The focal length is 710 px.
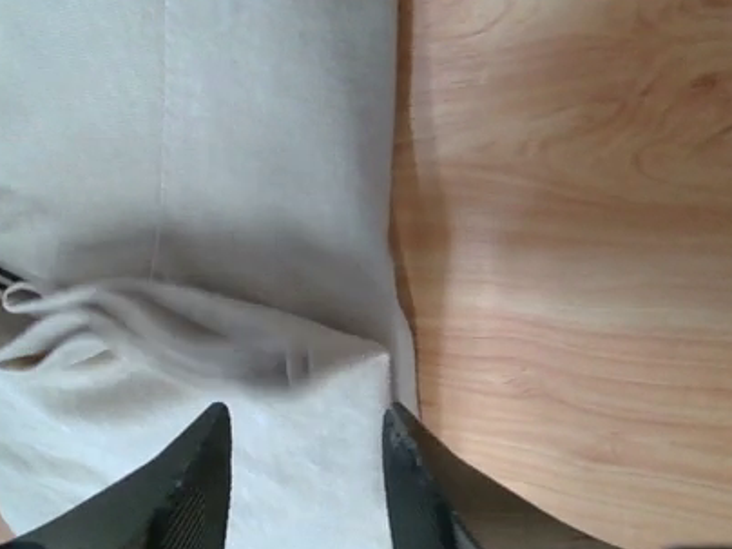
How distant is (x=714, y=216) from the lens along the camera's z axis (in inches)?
5.35

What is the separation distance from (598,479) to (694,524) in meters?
0.024

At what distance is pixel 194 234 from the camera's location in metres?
0.183

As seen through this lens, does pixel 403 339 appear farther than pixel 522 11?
Yes

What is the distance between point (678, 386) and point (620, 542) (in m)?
0.057

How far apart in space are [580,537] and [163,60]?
0.431ft

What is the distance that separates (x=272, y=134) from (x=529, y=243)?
0.200 ft

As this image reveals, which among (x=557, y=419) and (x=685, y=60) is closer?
(x=685, y=60)

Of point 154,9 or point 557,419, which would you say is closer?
point 154,9

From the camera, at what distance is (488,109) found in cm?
14.4

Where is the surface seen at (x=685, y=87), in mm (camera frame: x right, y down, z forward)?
(55, -32, 127)

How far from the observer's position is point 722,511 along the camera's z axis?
0.170m

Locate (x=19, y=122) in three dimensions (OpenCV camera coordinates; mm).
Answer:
(-96, -42, 189)

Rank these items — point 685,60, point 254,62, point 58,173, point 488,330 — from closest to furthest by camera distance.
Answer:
point 685,60 < point 254,62 < point 488,330 < point 58,173

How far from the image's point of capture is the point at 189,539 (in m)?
0.090

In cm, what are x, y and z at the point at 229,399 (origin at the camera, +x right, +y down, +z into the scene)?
(-3.9, 3.5, 19.4)

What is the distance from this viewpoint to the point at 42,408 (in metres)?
0.242

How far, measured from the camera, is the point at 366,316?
17.3 centimetres

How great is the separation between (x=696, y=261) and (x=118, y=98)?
134 mm

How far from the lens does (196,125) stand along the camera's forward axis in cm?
16.4

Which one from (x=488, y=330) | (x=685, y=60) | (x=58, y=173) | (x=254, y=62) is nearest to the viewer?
(x=685, y=60)

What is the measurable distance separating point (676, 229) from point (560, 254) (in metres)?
0.023

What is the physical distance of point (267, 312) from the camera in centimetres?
18.1
